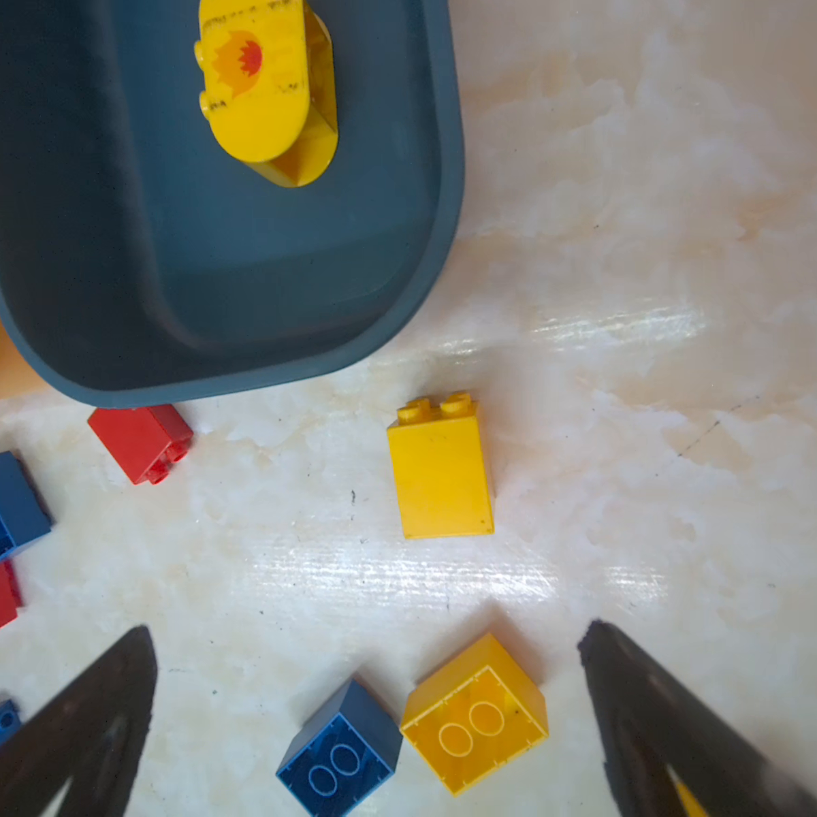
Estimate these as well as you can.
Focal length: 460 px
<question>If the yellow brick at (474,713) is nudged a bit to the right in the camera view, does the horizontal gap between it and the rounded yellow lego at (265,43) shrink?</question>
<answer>no</answer>
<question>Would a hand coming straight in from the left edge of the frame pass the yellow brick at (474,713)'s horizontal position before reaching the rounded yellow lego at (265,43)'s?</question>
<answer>no</answer>
